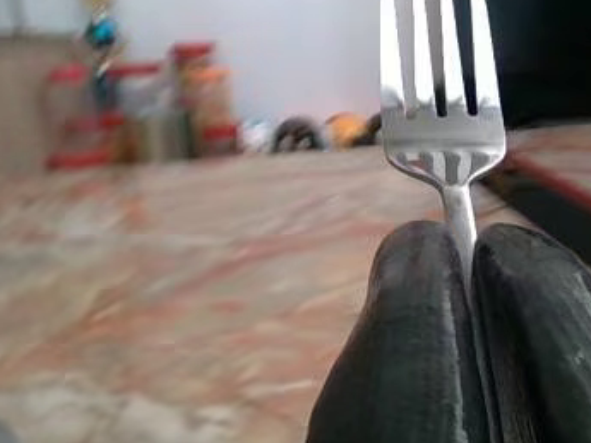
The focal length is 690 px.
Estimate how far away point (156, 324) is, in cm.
44.7
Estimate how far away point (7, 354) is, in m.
0.415
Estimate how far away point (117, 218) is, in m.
0.698
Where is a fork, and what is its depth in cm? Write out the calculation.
Pixel: (453, 147)
Edge pixels: (383, 128), (502, 118)
Span in the image = √((502 − 383)² + (128 − 118)²) = 119 px
Actual span ≈ 2.3 cm
Distance = focal length × actual span ÷ span in the image = 690 × 2.3 ÷ 119 = 13.3 cm
